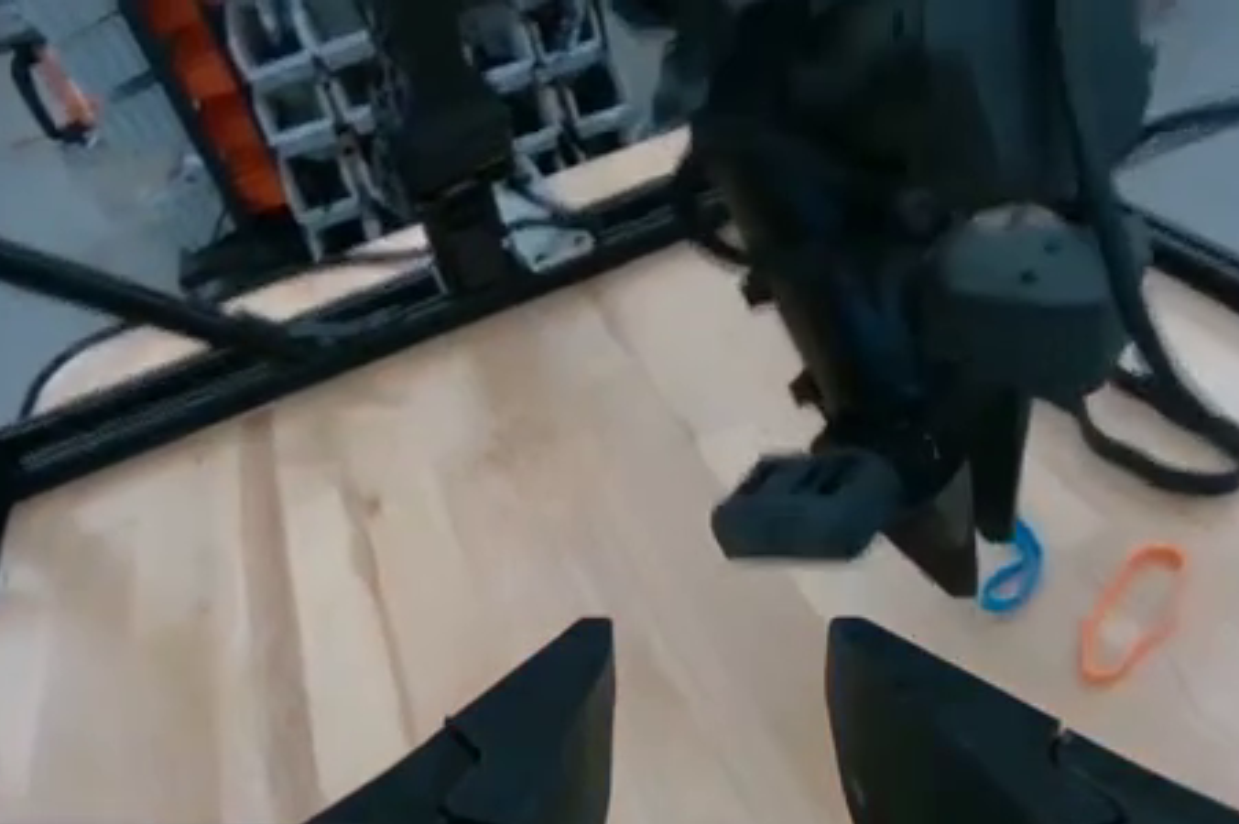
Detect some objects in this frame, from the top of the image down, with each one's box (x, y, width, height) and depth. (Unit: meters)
gray plastic crate: [47, 16, 104, 86], 2.223 m
gray plastic crate: [96, 85, 96, 72], 2.362 m
gray plastic crate: [154, 159, 77, 91], 2.508 m
blue rubber band: [978, 519, 66, 96], 0.392 m
orange rubber band: [1080, 544, 107, 140], 0.388 m

